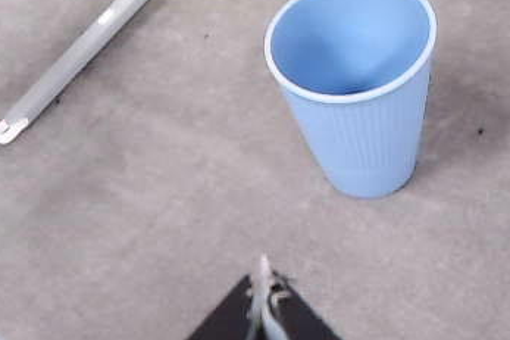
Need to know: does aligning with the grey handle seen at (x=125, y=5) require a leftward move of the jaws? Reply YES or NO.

YES.

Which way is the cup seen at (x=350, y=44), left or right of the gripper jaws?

Right.

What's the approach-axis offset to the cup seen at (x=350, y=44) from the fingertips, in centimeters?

24.3 cm.

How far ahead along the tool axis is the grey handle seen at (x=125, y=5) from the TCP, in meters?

0.400 m.

